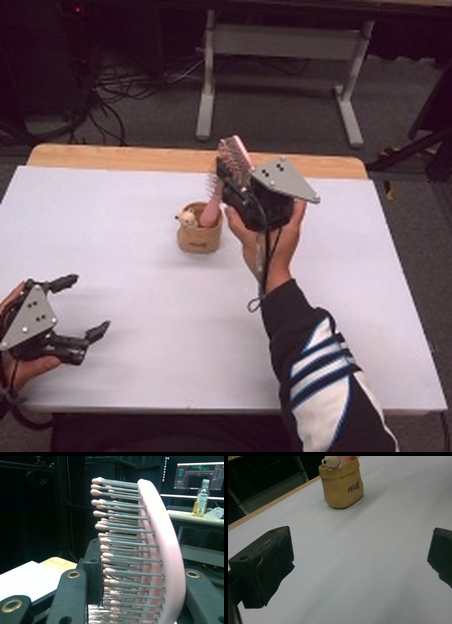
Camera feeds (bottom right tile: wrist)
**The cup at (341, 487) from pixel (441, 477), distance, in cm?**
21 centimeters.

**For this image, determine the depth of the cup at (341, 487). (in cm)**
28 centimeters.

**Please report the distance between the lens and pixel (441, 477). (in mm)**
301 millimeters.

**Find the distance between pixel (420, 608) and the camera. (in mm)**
130 millimeters.

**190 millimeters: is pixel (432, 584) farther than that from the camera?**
No.

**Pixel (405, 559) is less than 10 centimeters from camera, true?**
No.

